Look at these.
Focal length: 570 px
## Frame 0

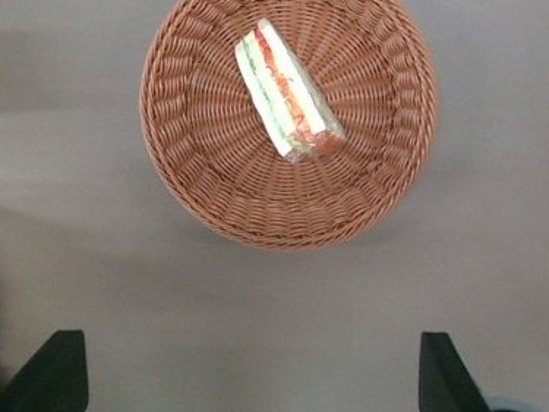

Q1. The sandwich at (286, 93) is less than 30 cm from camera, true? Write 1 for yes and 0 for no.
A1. 0

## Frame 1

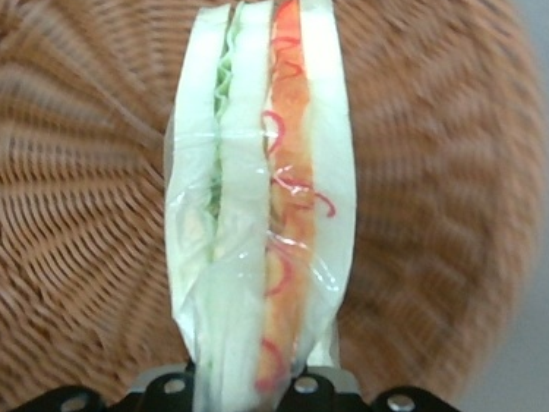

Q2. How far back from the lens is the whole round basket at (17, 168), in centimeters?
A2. roughly 28.3 cm

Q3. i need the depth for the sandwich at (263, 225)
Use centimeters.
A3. roughly 14.0 cm

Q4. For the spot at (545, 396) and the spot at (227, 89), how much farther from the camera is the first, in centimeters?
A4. roughly 13.8 cm

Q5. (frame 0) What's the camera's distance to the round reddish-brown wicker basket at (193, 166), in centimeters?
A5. roughly 60.8 cm

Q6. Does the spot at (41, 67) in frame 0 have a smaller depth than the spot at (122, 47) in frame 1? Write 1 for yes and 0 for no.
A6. 0

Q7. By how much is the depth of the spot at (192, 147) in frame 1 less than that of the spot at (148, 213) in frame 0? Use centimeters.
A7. 50.4 cm

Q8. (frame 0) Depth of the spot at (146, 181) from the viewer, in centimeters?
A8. roughly 64.3 cm

